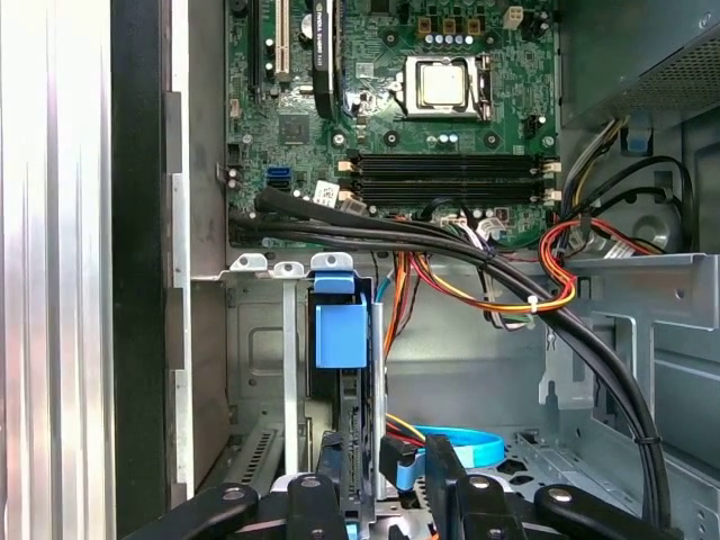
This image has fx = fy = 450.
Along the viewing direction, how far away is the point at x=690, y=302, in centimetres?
20.9 centimetres

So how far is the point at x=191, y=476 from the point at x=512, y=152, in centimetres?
29.4 centimetres

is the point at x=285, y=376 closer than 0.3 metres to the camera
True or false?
true

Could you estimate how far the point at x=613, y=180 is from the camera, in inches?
12.5 inches

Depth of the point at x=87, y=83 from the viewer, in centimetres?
33.3 centimetres

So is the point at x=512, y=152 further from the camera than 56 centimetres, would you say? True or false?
false

